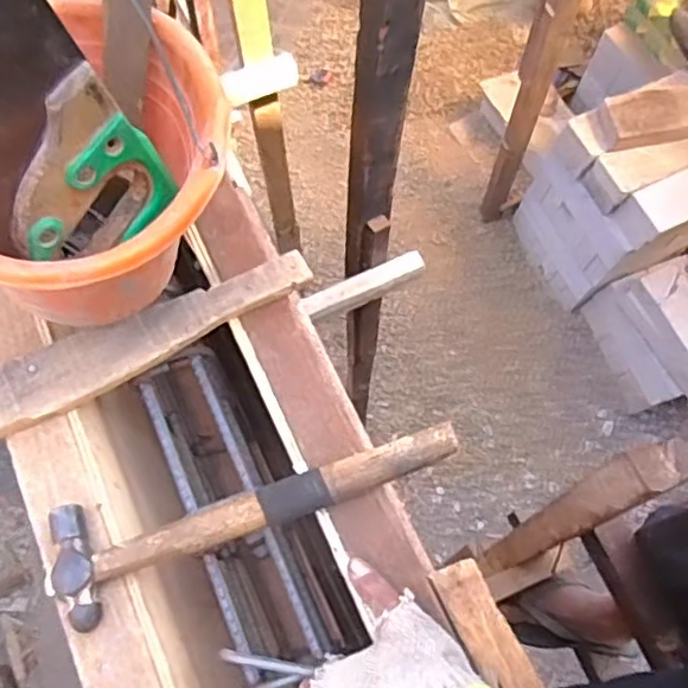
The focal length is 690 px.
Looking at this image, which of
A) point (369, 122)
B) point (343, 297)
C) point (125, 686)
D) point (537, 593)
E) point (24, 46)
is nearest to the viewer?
point (24, 46)

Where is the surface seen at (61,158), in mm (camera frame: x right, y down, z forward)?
(-180, -118, 432)

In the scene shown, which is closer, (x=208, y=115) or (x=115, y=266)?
(x=115, y=266)

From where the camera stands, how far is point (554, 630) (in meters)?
1.149

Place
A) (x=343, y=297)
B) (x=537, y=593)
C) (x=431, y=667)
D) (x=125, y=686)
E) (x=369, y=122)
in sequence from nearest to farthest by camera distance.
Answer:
1. (x=431, y=667)
2. (x=125, y=686)
3. (x=369, y=122)
4. (x=537, y=593)
5. (x=343, y=297)

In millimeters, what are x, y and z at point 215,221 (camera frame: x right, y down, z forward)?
(-121, -115, 639)

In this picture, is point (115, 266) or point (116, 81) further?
point (116, 81)

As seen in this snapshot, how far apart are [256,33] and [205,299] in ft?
3.381

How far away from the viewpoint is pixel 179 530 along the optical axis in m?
0.532

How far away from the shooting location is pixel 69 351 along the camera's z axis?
0.588 meters

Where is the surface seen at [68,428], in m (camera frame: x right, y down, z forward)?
(-0.241, 0.074, 0.593)

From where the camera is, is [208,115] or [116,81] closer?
[208,115]

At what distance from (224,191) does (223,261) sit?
70 millimetres

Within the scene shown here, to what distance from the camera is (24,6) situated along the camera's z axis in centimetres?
36.8

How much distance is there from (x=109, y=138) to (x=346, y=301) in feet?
2.924

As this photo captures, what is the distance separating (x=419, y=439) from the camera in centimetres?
54.1

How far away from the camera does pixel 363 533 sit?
1.811 ft

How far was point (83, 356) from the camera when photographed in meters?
0.586

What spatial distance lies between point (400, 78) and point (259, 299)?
501 mm

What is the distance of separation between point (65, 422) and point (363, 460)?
0.265 metres

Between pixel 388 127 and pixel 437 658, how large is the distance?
2.539 feet

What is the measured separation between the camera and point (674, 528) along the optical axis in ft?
2.628

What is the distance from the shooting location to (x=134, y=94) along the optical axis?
575 millimetres
